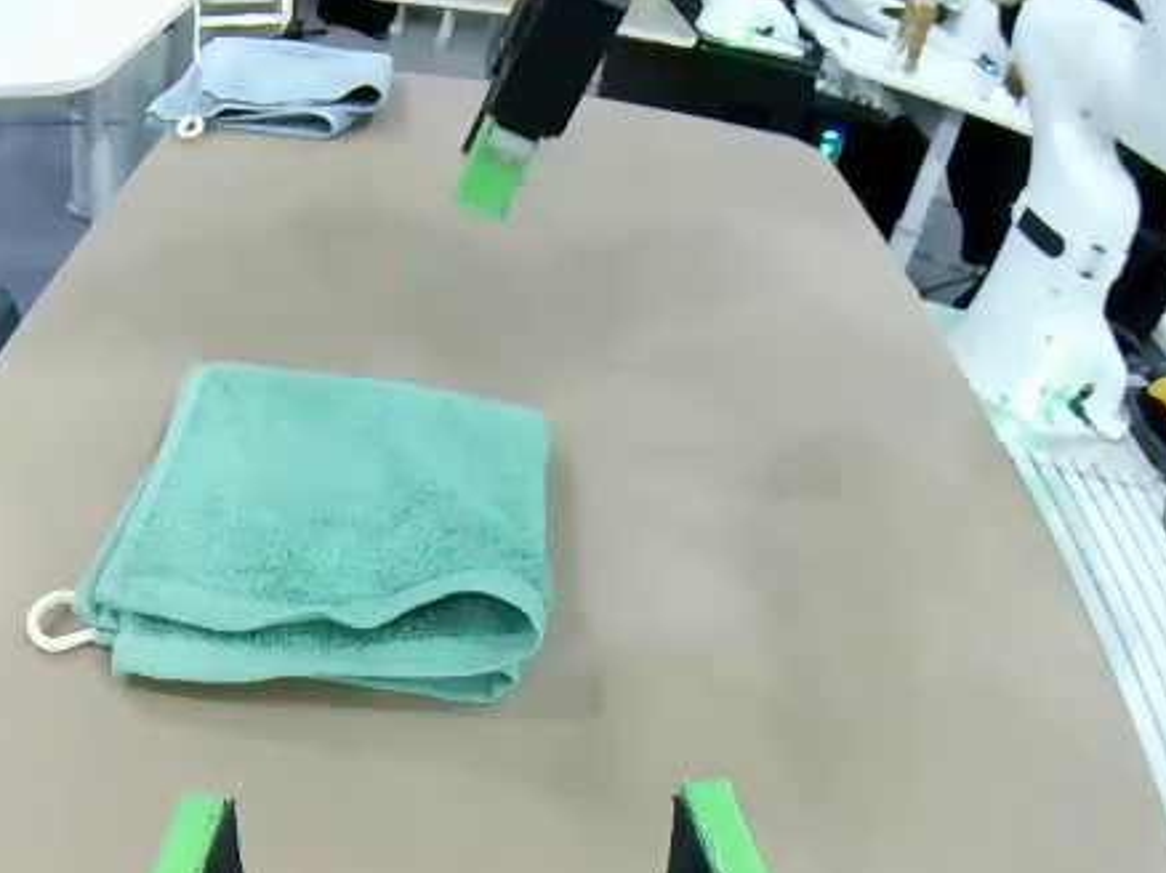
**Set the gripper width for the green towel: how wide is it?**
Around 18.5 cm

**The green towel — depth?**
Around 41.6 cm

